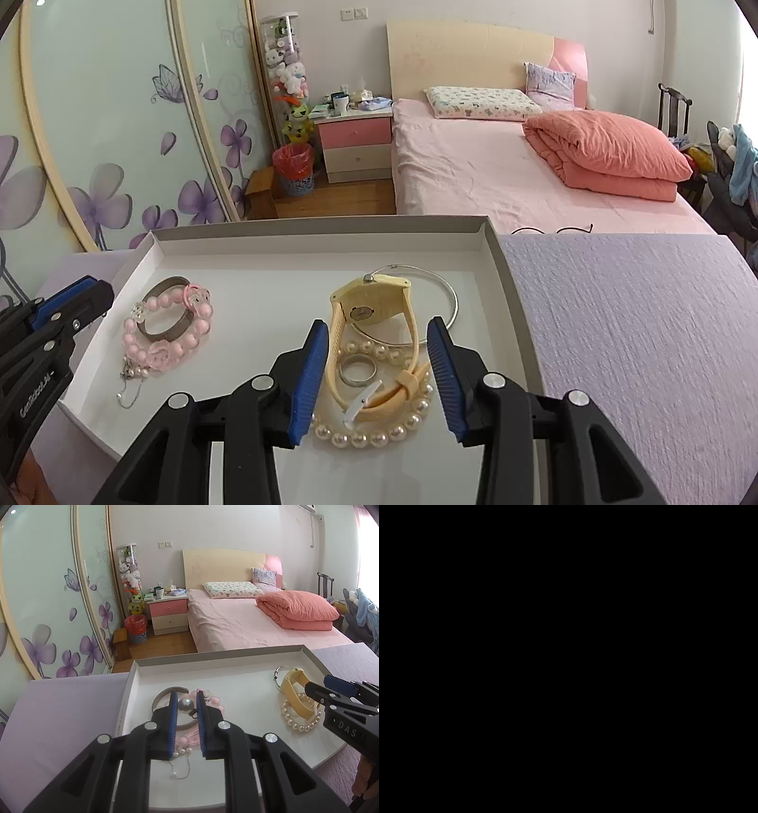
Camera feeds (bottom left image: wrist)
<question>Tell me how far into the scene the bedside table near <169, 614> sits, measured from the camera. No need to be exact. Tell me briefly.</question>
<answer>Estimated at 175 centimeters.</answer>
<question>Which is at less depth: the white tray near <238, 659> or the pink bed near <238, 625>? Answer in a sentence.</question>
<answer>That's the white tray.</answer>
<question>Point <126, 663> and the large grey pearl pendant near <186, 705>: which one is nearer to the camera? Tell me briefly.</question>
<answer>Looks like the large grey pearl pendant near <186, 705>.</answer>
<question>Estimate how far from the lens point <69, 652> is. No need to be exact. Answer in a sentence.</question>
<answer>It's 79 centimeters away.</answer>
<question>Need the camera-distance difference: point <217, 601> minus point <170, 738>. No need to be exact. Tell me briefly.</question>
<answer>139 centimeters behind.</answer>
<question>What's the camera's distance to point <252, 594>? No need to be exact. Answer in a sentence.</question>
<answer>The depth is 153 centimeters.</answer>
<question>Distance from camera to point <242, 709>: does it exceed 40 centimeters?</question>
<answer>nope</answer>
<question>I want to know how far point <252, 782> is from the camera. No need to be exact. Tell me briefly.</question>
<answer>Roughly 4 centimeters.</answer>
